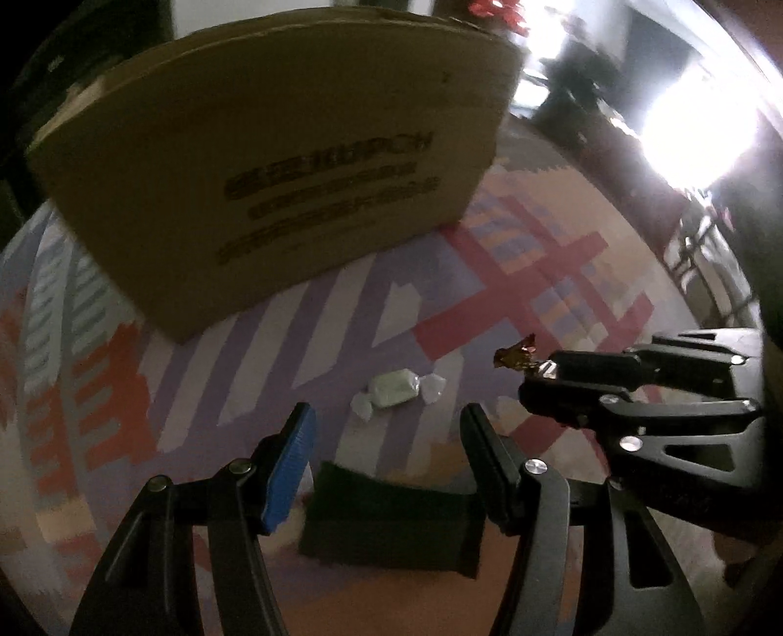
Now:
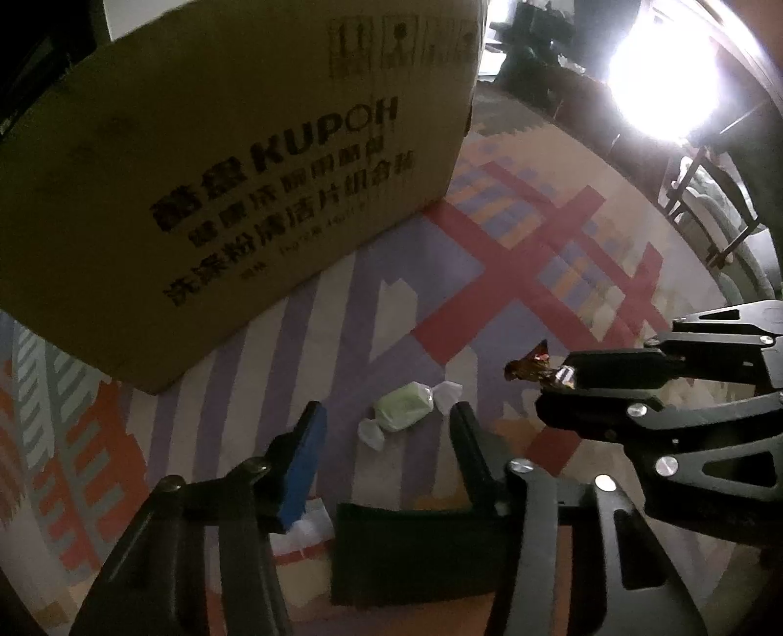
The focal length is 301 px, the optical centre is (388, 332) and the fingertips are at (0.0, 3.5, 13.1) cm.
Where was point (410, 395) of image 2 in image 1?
[402, 379]
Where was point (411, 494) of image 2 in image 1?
[387, 464]
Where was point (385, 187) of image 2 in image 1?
[411, 203]
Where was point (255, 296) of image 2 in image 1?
[284, 273]
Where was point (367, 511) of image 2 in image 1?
[348, 474]
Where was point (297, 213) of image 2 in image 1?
[335, 211]
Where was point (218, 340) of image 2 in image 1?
[243, 305]
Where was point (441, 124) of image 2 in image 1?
[465, 159]
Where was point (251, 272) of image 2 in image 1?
[286, 251]
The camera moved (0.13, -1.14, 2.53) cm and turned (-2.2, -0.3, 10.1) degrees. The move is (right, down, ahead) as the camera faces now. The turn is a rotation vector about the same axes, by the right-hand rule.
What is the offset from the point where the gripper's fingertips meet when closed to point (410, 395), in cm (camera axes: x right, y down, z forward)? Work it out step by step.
Same point in image 1: (402, 379)
Lens distortion: small
Without the rotation = (402, 379) rotated by (2.2, 0.3, -10.1) degrees = (410, 364)
Parallax in y = 364 - 395 = -31 px
Pixels from centre = 364 - 332 = 32 px
Depth = (focal length × move down - pixels from centre × move ahead) / parallax = (301 × (-1.14) - 32 × 2.53) / (-31) = (-343.14 - 80.96) / (-31) = -424.1 / (-31) = 13.7 cm
Right of the camera = (x - centre x) × depth / focal length = (410 - 388) × 13.7 / 301 = 1.0 cm
Down from the camera = (y - centre y) × depth / focal length = (395 - 332) × 13.7 / 301 = 2.9 cm
From the fingertips = (right, down, depth) - fingertips = (1.0, 2.9, 13.7) - (0.0, 3.5, 13.1) = (1.0, -0.6, 0.6) cm
Would closing now pinch that exact spot? maybe
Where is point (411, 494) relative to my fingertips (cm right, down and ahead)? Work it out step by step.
Same point in image 1: (387, 464)
Lens distortion: too large to triangulate
Depth by eye ≈ 12.5 cm
Right of the camera ≈ 1.1 cm
Down from the camera ≈ 7.5 cm
From the fingertips = (right, down, depth) - fingertips = (1.1, 7.5, 12.5) - (0.0, 3.5, 13.1) = (1.1, 4.0, -0.6) cm
Would closing now pinch that exact spot? no
